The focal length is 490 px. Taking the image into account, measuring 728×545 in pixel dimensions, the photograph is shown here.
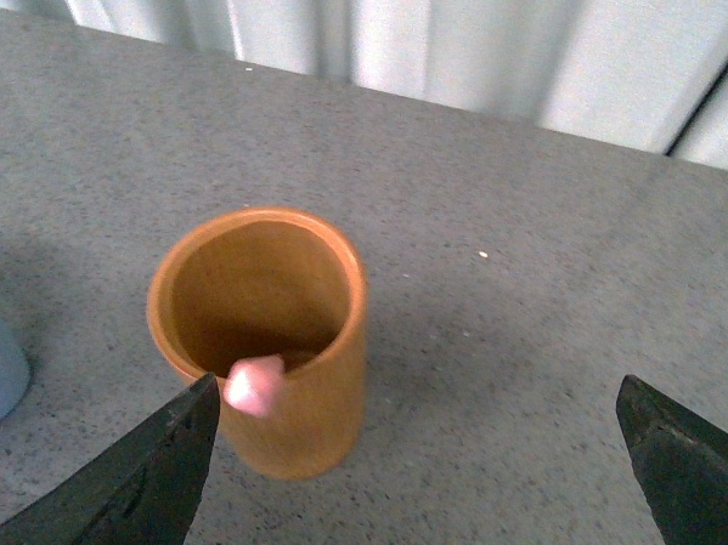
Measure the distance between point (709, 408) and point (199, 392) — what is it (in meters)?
0.324

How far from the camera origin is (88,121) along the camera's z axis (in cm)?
43.8

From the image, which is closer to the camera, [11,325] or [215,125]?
[11,325]

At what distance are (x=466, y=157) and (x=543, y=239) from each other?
0.106 m

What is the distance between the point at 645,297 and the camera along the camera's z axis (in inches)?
13.49

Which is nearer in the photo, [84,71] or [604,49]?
[604,49]

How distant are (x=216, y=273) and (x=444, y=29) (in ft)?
1.067

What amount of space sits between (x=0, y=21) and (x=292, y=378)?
0.614m

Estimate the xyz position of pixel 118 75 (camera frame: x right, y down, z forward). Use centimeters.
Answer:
(-24.4, -19.6, 48.2)

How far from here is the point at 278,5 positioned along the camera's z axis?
445 mm

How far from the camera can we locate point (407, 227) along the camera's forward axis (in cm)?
37.4

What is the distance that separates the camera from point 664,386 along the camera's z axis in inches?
11.86

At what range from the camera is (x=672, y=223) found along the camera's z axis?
0.388 metres

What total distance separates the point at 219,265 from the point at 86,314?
0.167 meters

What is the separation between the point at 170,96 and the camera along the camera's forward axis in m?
0.465

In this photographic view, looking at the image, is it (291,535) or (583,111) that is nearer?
(291,535)

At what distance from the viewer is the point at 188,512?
8.6cm

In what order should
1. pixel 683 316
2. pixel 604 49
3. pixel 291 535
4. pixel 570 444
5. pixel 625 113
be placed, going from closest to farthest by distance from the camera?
pixel 291 535
pixel 570 444
pixel 683 316
pixel 604 49
pixel 625 113

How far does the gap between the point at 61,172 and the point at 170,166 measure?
8.8 centimetres

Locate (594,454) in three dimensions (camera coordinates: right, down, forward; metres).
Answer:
(0.133, 0.105, 0.273)

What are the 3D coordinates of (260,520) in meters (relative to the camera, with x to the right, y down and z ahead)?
(-0.053, 0.128, 0.247)

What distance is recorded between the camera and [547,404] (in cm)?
29.1

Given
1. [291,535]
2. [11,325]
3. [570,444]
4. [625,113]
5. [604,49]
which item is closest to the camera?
[291,535]
